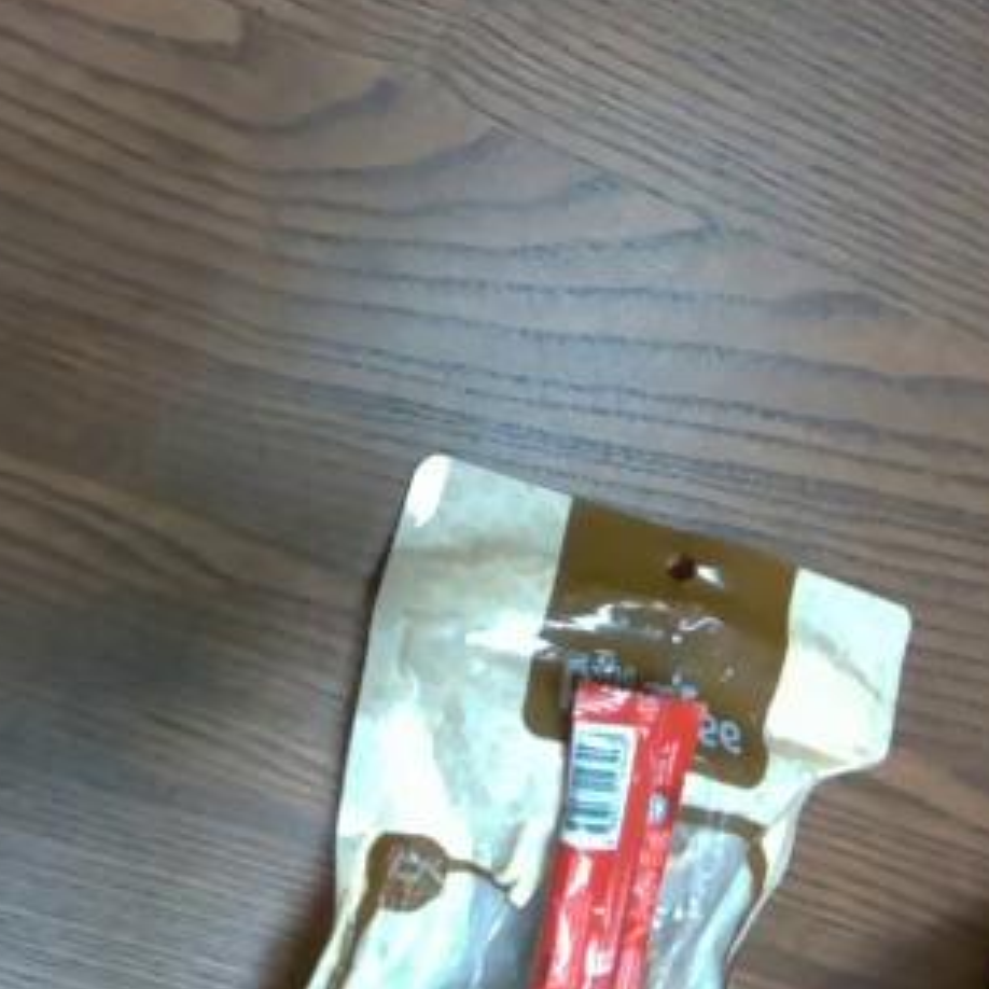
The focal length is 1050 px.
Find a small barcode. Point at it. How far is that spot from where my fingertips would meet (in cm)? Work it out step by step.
Where the fingertips would meet: at (460, 914), depth ≈ 9.5 cm
Small barcode: at (599, 777), depth ≈ 26.4 cm
Ahead = object depth − fingertip depth = 26.4 − 9.5 = 16.9 cm
Right of the fingertips ≈ 3.3 cm
Down from the fingertips ≈ 2.5 cm
Total distance = √(ahead² + right² + down²) = √(16.9² + 3.3² + 2.5²) = 17.4 cm
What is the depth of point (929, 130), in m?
0.288
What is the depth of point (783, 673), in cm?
28.9
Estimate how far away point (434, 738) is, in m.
0.276
